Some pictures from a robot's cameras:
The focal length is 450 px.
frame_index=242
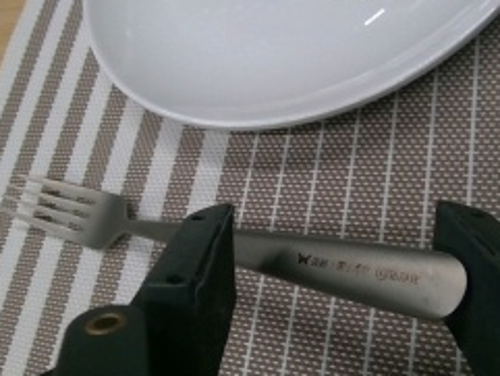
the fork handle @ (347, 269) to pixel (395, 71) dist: 3.0 in
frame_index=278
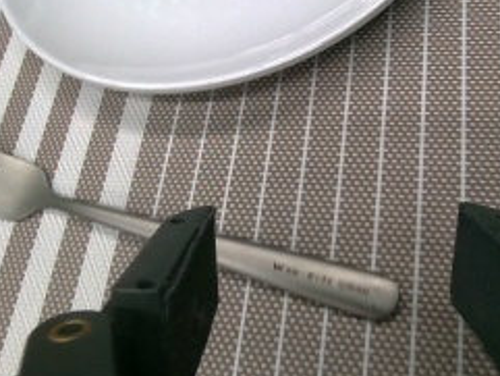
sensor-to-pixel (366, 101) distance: 6.2 in
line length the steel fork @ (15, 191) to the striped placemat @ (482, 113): 6.8 in
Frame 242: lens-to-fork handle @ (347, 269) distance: 3.6 in
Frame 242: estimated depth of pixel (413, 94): 6.1 in
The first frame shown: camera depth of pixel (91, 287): 7.2 in
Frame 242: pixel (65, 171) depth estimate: 8.4 in
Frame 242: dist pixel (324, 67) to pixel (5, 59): 7.4 in
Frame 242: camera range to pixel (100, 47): 8.0 in
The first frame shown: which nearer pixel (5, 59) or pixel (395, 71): pixel (395, 71)
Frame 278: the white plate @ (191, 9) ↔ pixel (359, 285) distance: 5.1 in
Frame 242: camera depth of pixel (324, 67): 6.6 in
